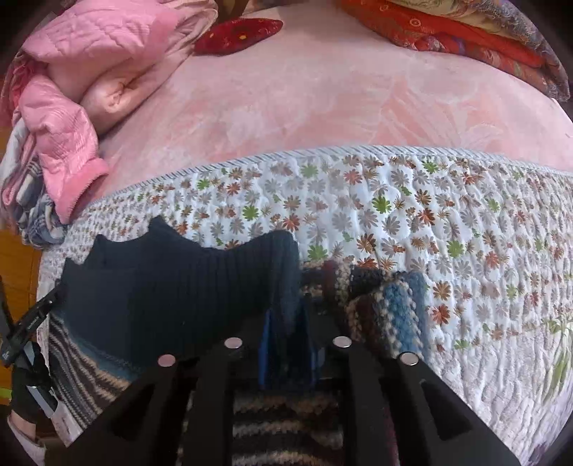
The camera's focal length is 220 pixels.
How much distance lies between the blanket near column 304, row 104 and the surface at column 347, row 179, point to point? Roughly is fine. Use a full sentence. Taking depth into account, the blanket near column 304, row 104 and the surface at column 347, row 179 are 11 centimeters apart.
Depth reading at the surface at column 347, row 179? Roughly is fine. Use a full sentence. As far as I can tell, the surface at column 347, row 179 is 16 centimeters from the camera.
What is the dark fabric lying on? a floral-patterned cloth
What's the depth to the blanket near column 304, row 104? Roughly is fine. Use a full sentence. The distance from the camera to the blanket near column 304, row 104 is 20 centimeters.
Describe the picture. A black gripper reaches over dark and striped fabric lying on a white floral-patterned cloth, with a pink sheet and piles of other fabric behind.
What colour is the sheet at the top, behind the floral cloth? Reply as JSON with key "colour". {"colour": "pink"}
